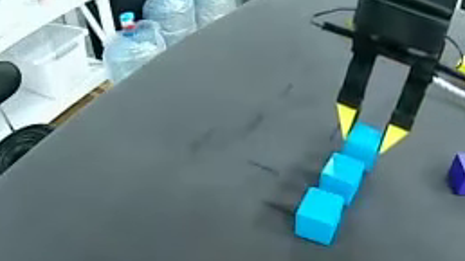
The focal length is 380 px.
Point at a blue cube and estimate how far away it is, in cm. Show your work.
Pixel: (318, 215)
Edge pixels: (310, 238), (326, 191)
Size in pixels = √((326 − 310)² + (238 − 191)²) = 50 px
Physical size ≈ 4.0 cm
Depth = focal length × physical size ÷ size in pixels = 380 × 4.0 ÷ 50 = 30.4 cm
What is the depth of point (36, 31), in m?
1.420
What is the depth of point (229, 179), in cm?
35.2
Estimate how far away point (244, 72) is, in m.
0.483
